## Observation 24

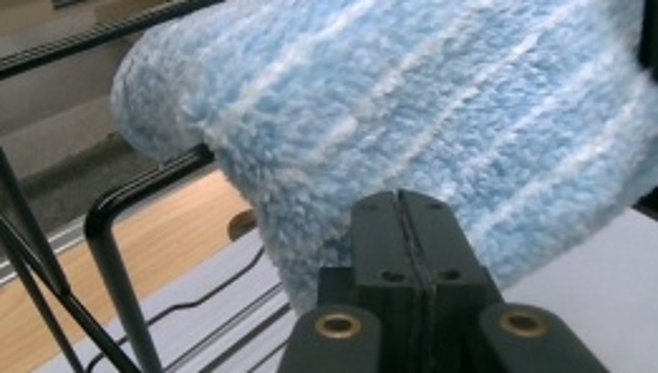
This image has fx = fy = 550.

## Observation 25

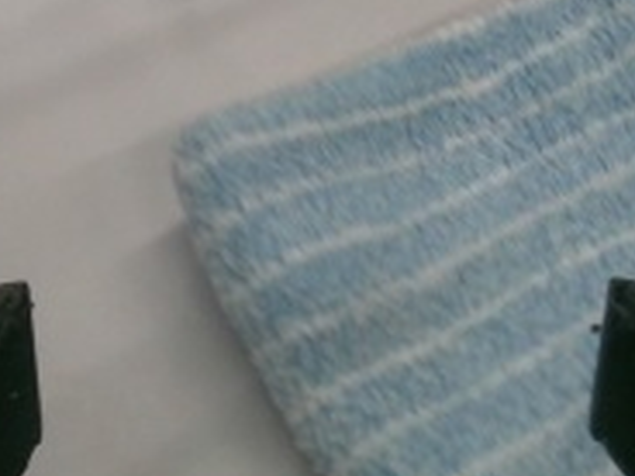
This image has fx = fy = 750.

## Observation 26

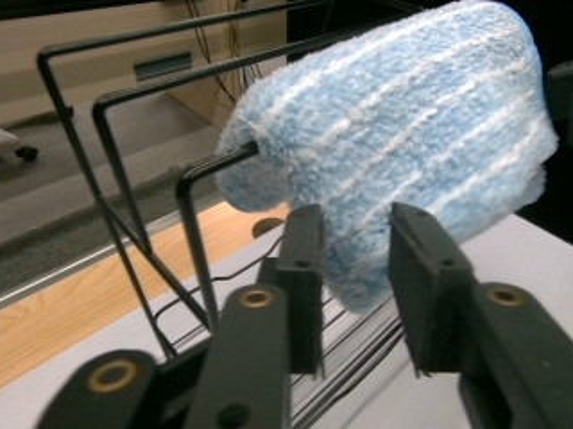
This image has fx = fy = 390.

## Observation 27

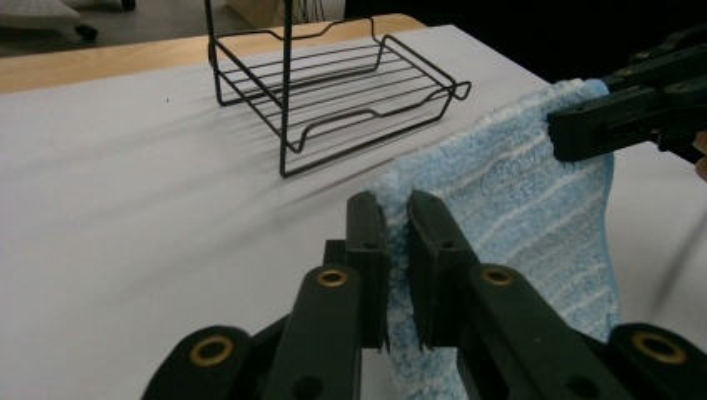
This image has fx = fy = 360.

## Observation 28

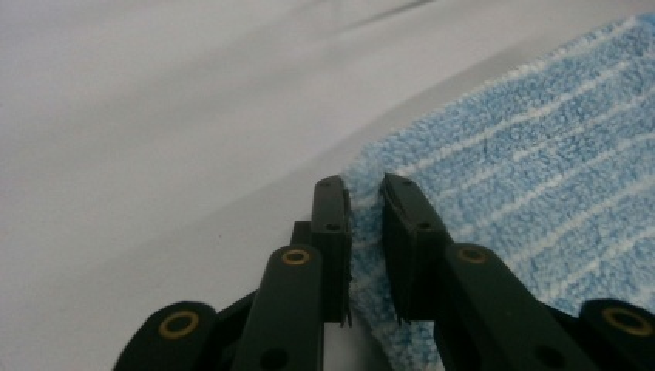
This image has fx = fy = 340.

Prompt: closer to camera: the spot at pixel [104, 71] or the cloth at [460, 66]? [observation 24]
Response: the cloth at [460, 66]

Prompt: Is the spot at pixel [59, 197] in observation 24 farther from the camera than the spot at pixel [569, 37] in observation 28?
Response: yes

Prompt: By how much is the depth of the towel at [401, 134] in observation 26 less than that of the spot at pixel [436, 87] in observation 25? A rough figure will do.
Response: 3 in

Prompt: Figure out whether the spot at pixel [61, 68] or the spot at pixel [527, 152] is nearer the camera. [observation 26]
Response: the spot at pixel [527, 152]

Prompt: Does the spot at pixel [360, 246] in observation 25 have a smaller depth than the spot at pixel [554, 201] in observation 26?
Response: yes

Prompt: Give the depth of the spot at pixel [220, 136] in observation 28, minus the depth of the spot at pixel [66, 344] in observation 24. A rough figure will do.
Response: -5 in

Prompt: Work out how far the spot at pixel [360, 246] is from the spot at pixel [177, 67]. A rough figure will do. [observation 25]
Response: 3 in

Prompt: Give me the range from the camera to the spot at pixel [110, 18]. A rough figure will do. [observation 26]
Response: 47 in

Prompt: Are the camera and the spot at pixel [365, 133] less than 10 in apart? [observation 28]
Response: yes

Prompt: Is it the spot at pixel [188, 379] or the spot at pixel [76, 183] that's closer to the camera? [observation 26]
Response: the spot at pixel [188, 379]

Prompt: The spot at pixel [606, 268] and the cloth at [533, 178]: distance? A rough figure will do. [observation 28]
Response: 1 in

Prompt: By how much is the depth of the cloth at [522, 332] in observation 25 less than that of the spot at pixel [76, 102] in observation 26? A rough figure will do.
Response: 43 in

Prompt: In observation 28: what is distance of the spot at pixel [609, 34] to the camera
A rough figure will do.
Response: 4 in

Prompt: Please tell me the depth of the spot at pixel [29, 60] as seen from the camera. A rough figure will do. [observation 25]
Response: 8 in

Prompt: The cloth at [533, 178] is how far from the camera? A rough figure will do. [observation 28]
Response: 4 in

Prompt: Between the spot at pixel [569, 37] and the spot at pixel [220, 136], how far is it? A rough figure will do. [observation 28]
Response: 7 in

